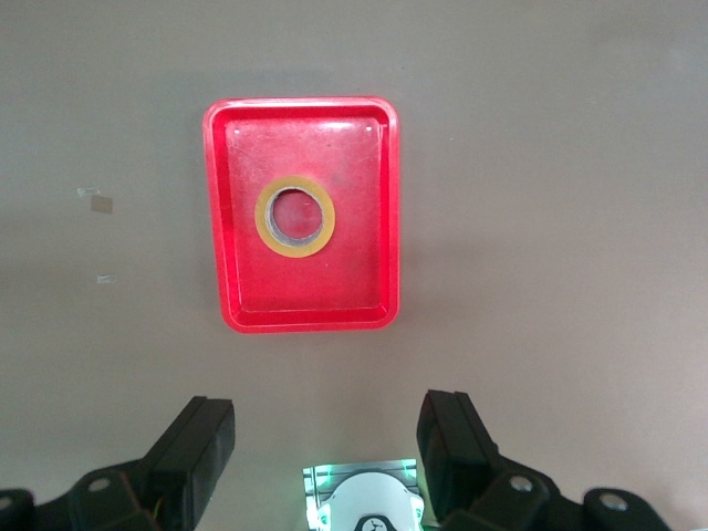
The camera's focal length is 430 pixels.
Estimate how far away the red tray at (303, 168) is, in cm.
61.4
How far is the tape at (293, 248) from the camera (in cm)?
58.9
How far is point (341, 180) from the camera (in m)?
0.623
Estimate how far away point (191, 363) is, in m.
0.684
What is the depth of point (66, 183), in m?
0.610
